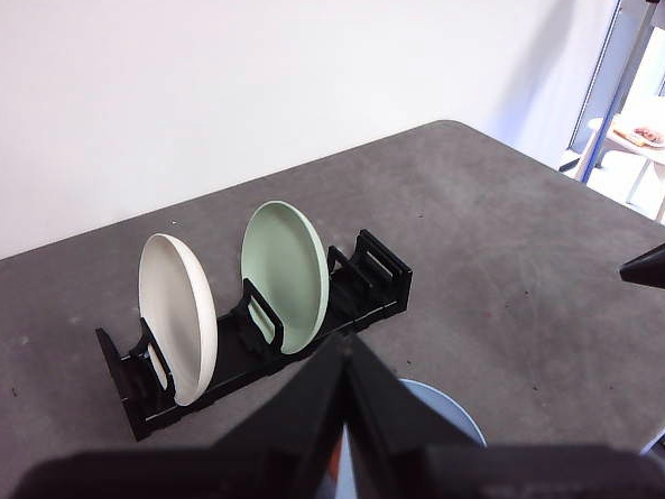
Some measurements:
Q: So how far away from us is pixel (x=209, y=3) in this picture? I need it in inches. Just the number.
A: 30.5
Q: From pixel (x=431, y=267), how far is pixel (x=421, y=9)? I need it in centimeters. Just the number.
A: 54.9
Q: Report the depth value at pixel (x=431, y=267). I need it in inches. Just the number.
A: 32.7
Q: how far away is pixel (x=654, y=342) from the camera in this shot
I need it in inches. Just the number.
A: 28.4
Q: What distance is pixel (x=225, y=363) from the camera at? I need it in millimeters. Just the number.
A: 672
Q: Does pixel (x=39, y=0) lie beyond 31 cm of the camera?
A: yep
